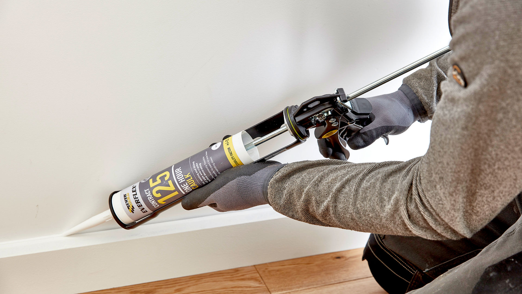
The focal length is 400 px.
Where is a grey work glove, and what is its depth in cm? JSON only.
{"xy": [382, 121], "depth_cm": 57.9}
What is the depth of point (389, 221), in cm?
37.8
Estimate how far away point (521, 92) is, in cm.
30.6
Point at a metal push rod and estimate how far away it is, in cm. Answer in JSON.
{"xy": [360, 91], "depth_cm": 51.3}
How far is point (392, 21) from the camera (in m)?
0.609
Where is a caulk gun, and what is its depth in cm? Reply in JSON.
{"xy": [245, 151], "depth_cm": 51.2}
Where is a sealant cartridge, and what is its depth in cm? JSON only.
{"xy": [179, 180], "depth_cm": 51.8}
